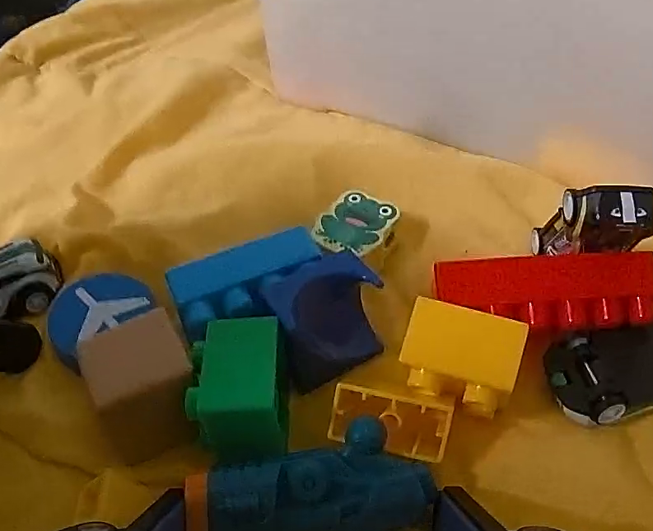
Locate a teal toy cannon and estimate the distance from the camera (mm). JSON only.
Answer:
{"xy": [315, 498], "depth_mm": 140}

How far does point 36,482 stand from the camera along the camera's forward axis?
0.536 ft

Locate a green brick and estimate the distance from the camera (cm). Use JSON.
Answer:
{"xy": [241, 391], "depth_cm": 15.1}

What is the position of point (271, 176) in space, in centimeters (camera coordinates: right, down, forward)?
(-2.3, -3.7, 25.3)

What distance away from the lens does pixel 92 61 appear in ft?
1.196

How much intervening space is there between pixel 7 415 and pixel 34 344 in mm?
26

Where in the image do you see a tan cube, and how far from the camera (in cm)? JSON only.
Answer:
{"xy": [138, 374], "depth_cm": 15.9}

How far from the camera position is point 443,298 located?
0.589 ft

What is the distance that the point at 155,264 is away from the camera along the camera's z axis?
22.0cm

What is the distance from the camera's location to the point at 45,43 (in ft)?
1.182

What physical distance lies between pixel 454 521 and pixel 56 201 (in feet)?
0.697

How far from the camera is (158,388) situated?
15.7 cm

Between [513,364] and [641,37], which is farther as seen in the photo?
[641,37]

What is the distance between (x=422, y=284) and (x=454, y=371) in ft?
0.200

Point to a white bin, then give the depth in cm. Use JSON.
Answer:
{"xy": [529, 53], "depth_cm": 22.0}

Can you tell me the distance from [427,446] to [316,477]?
0.107 ft

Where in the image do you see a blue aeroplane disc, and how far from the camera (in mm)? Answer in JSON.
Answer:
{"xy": [101, 308], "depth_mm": 201}

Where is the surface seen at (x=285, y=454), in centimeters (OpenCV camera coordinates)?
(-1.1, 5.0, 15.9)

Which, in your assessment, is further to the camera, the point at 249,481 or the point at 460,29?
the point at 460,29

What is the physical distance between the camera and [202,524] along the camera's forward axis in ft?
0.451

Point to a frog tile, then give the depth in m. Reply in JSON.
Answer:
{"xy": [356, 218], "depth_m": 0.220}

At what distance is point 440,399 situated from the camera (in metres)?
0.158

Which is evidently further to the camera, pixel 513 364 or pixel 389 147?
pixel 389 147
